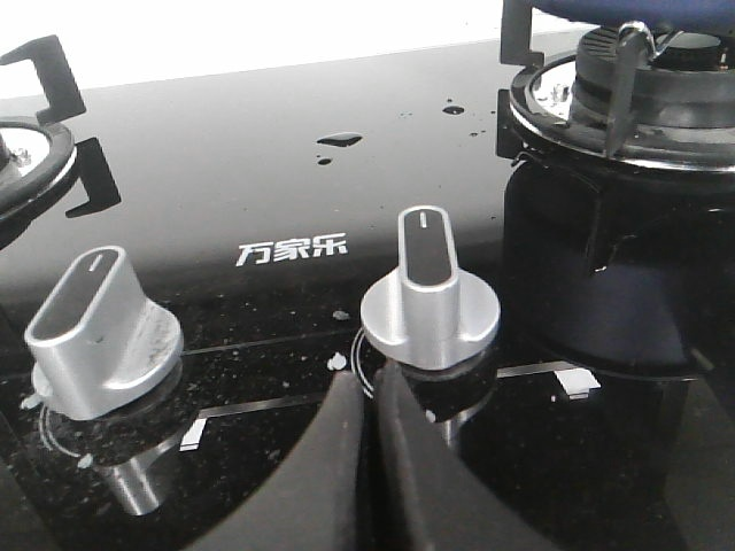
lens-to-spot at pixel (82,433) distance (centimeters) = 16.8
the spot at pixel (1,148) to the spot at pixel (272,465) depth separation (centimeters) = 16.5
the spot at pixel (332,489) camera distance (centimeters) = 7.2
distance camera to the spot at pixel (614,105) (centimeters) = 24.7
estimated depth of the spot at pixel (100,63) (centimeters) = 55.3
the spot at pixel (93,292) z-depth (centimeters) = 15.8
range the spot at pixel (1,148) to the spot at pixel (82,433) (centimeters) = 22.2
